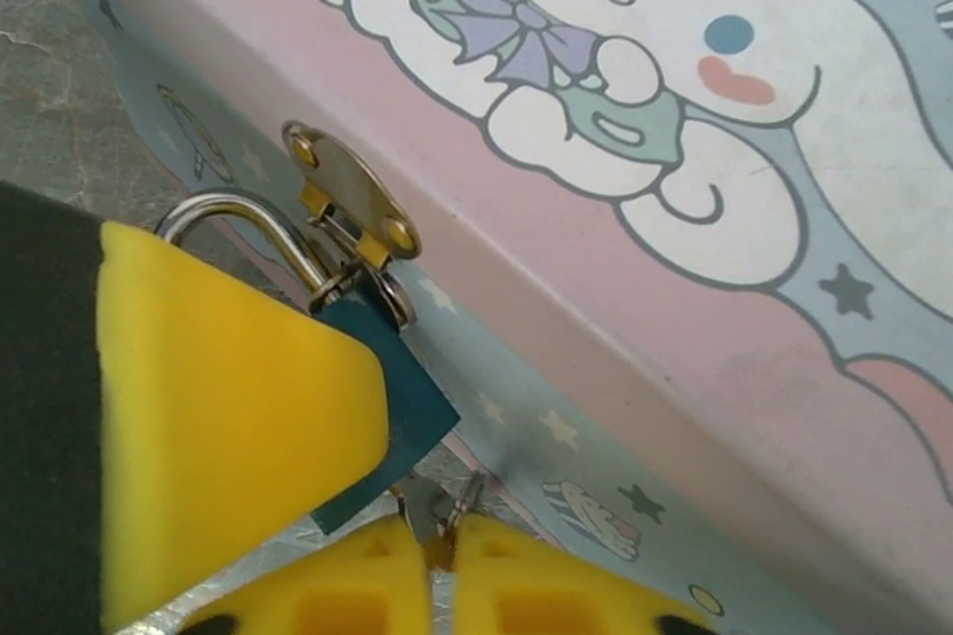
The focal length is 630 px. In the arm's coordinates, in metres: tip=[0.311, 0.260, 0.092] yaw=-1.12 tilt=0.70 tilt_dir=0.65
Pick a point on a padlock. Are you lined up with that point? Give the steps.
Padlock: at (399, 412)
Going straight down, the gripper lands at: (491, 510)
Error right in the image ≈ -0.004 m
Error up in the image ≈ 0.019 m
Image right, in the arm's axes = (cos(yaw), sin(yaw)) = (cos(-1.12), sin(-1.12)) = (0.436, -0.900)
Image up, in the arm's axes = (-sin(yaw), cos(yaw)) = (0.900, 0.436)
Move = error right · image right + error up · image up = -0.004 · (0.436, -0.900) + 0.019 · (0.900, 0.436) = (0.015, 0.012) m
Goal = tip + move = (0.311, 0.260) + (0.015, 0.012) = (0.326, 0.272) m
Length of the move = √(0.015² + 0.012²) = 0.019 m
Lined up (within 0.02 m)? 0.019 < 0.02, so yes
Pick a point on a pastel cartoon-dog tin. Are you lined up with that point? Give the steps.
Pastel cartoon-dog tin: at (614, 278)
Going straight down, the gripper lands at: (491, 510)
Error right in the image ≈ 0.024 m
Error up in the image ≈ 0.033 m
Image right, in the arm's axes = (cos(yaw), sin(yaw)) = (cos(-1.12), sin(-1.12)) = (0.436, -0.900)
Image up, in the arm's axes = (-sin(yaw), cos(yaw)) = (0.900, 0.436)
Move = error right · image right + error up · image up = 0.024 · (0.436, -0.900) + 0.033 · (0.900, 0.436) = (0.040, -0.007) m
Goal = tip + move = (0.311, 0.260) + (0.040, -0.007) = (0.351, 0.253) m
Length of the move = √(0.040² + (-0.007)²) = 0.041 m
Lined up (within 0.02 m)? 0.041 ≥ 0.02, so no
